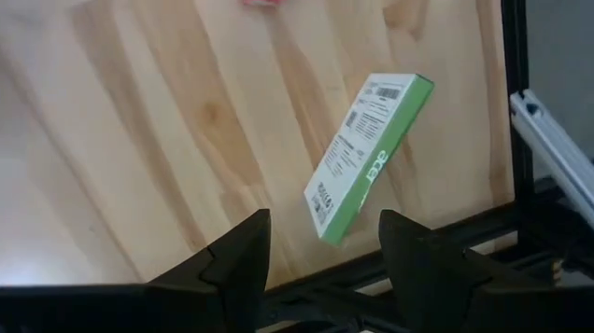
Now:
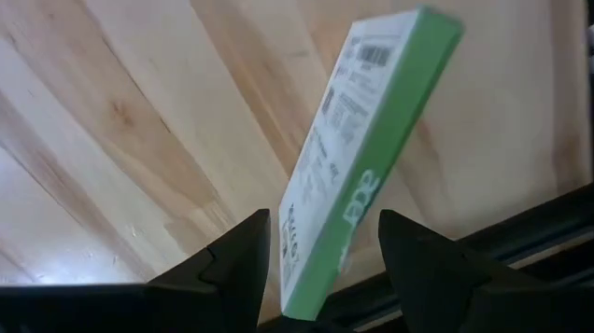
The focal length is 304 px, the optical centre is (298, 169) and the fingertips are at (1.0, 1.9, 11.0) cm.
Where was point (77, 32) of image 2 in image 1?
[198, 56]
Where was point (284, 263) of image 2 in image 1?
[318, 214]
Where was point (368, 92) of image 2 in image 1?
[384, 112]
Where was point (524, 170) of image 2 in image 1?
[470, 184]
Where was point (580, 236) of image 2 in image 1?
[506, 234]
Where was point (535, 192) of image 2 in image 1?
[478, 202]
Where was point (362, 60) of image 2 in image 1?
[380, 95]
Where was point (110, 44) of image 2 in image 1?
[216, 66]
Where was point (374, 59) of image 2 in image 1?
[388, 95]
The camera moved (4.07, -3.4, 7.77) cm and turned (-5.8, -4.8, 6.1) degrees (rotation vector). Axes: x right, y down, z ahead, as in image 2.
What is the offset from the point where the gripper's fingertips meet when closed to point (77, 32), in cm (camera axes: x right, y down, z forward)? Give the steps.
Same point in image 1: (198, 56)
Lens distortion: small
With the camera's turn undone = (198, 56) rotated by (5.8, 4.8, -6.1) degrees = (209, 33)
Shift in x = 209 - 77 = 132 px
Pixels from centre = 209 - 298 = -89 px
Depth = (focal length · move right - pixels from centre · move ahead) / shift = (304 · 4.07 - (-89) · 7.77) / 132 = (1237.28 - (-691.53)) / 132 = 1928.81 / 132 = 14.6 cm
Right of the camera ≈ -10.8 cm
Down from the camera ≈ -6.7 cm
Offset = (right, down, depth) - fingertips = (-10.8, -6.7, 14.6) - (1.0, 1.9, 11.0) = (-11.8, -8.6, 3.6) cm
Is that point where the fingertips would close? no
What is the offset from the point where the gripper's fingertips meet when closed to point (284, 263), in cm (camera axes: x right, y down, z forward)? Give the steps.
Same point in image 1: (318, 214)
Lens distortion: small
With the camera's turn undone = (318, 214) rotated by (5.8, 4.8, -6.1) degrees = (346, 180)
Shift in y = 180 - 263 = -83 px
Pixels from centre = 180 - 169 = 11 px
Depth = (focal length · move down - pixels from centre · move ahead) / shift = (304 · (-3.4) - 11 · 7.77) / (-83) = (-1033.6 - 85.47) / (-83) = -1119.07 / (-83) = 13.5 cm
Right of the camera = (x - centre x) · depth / focal length = (284 - 298) · 13.5 / 304 = -0.6 cm
Down from the camera = (y - centre y) · depth / focal length = (263 - 169) · 13.5 / 304 = 4.2 cm
Offset = (right, down, depth) - fingertips = (-0.6, 4.2, 13.5) - (1.0, 1.9, 11.0) = (-1.6, 2.3, 2.5) cm
Is that point where the fingertips would close? no
